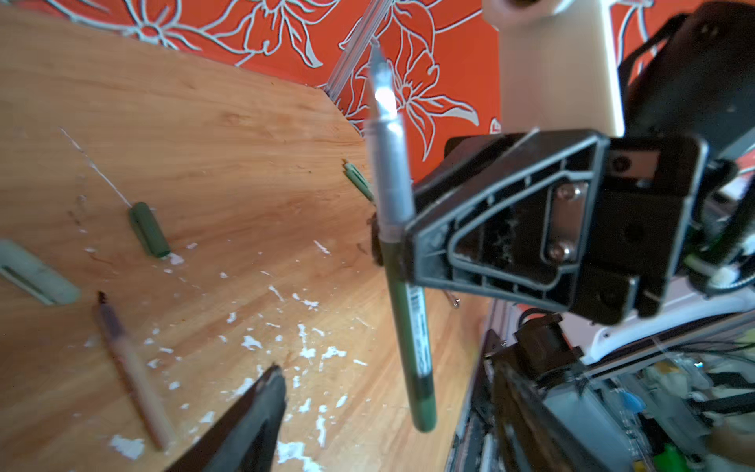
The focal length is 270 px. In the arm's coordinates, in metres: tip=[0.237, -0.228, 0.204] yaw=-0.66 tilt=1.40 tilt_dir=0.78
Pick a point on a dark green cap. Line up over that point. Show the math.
Dark green cap: at (149, 231)
Where the gripper would land: (381, 380)
Error right in the picture ≈ -0.141 m
Error up in the picture ≈ 0.156 m
Picture right, in the arm's axes = (cos(yaw), sin(yaw)) = (cos(-0.66), sin(-0.66)) = (0.790, -0.613)
Picture up, in the arm's axes = (-sin(yaw), cos(yaw)) = (0.613, 0.790)
Move = error right · picture right + error up · picture up = -0.141 · (0.790, -0.613) + 0.156 · (0.613, 0.790) = (-0.016, 0.210) m
Target = tip + move = (0.237, -0.228) + (-0.016, 0.210) = (0.221, -0.018) m
Distance to move = √((-0.016)² + 0.210²) = 0.211 m
Already lined up (within 0.02 m)? 0.211 ≥ 0.02, so no
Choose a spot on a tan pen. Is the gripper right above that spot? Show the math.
Tan pen: at (130, 368)
Where the gripper would land: (381, 380)
Error right in the picture ≈ -0.091 m
Error up in the picture ≈ 0.052 m
Picture right, in the arm's axes = (cos(yaw), sin(yaw)) = (cos(-0.66), sin(-0.66)) = (0.790, -0.613)
Picture up, in the arm's axes = (-sin(yaw), cos(yaw)) = (0.613, 0.790)
Move = error right · picture right + error up · picture up = -0.091 · (0.790, -0.613) + 0.052 · (0.613, 0.790) = (-0.040, 0.097) m
Target = tip + move = (0.237, -0.228) + (-0.040, 0.097) = (0.197, -0.131) m
Distance to move = √((-0.040)² + 0.097²) = 0.105 m
Lined up (within 0.02 m)? 0.105 ≥ 0.02, so no
